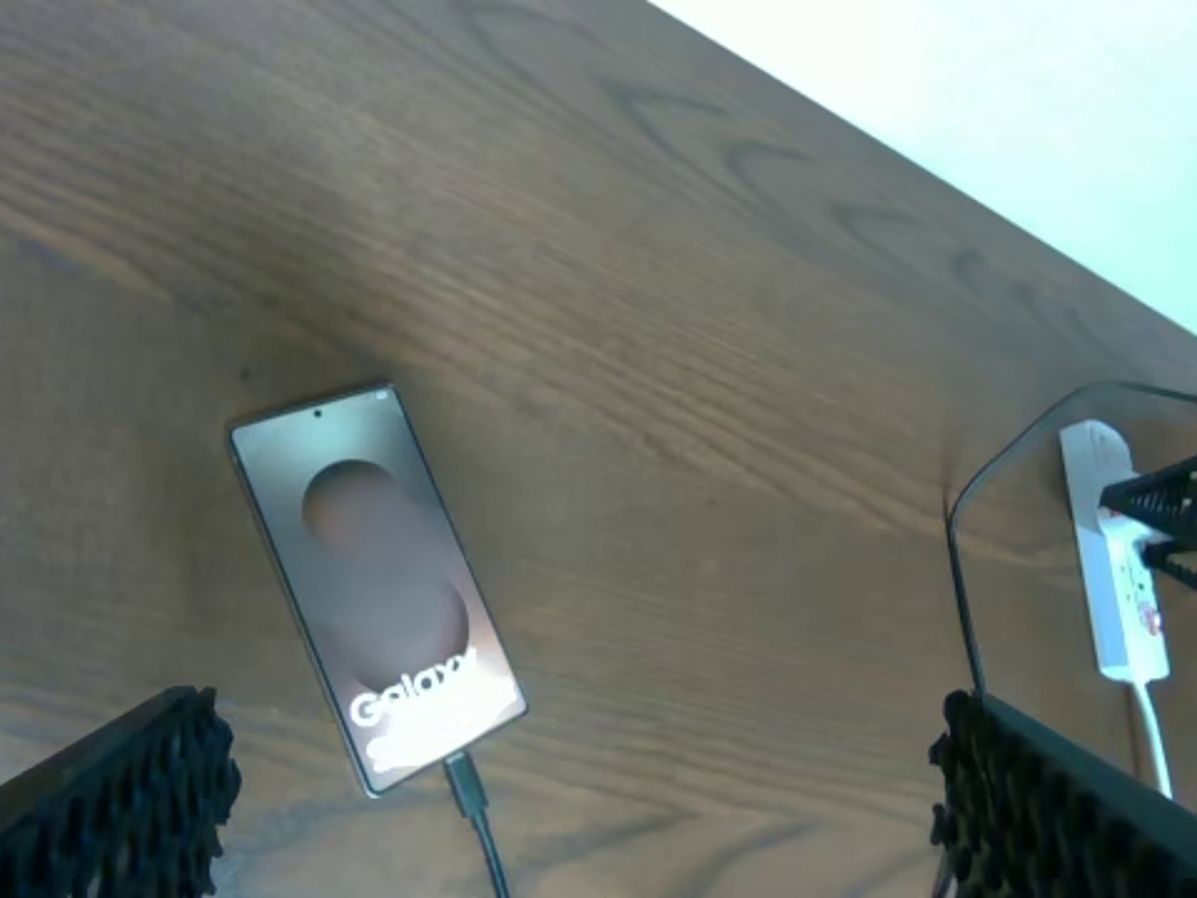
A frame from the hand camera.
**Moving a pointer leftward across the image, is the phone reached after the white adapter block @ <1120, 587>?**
Yes

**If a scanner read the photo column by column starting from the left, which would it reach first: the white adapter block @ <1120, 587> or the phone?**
The phone

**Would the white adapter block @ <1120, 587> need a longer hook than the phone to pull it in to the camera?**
Yes

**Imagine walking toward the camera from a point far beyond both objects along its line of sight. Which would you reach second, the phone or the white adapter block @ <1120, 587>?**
The phone

